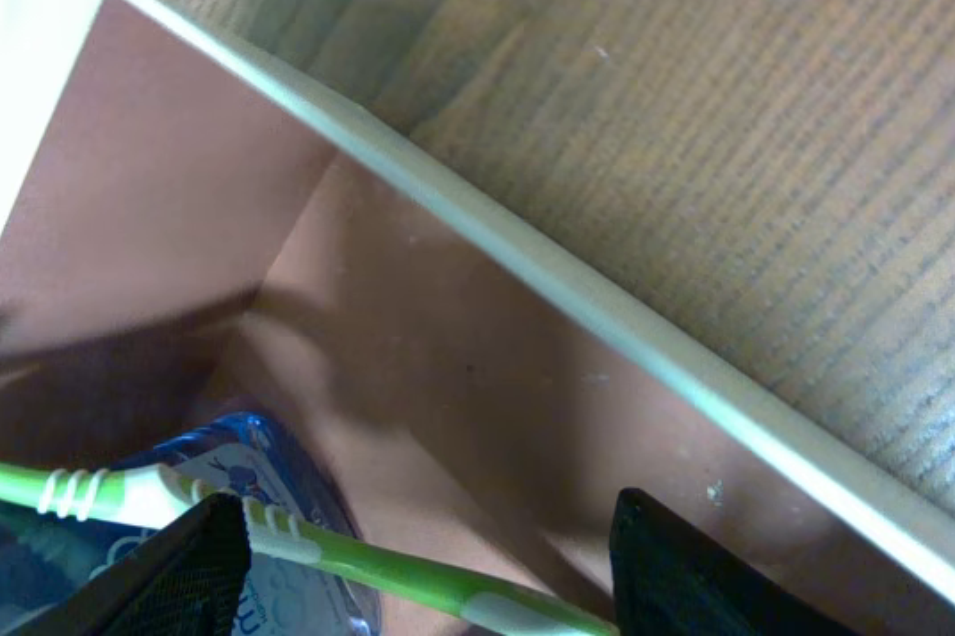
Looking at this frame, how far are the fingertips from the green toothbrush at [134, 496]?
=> About 2 inches straight-line.
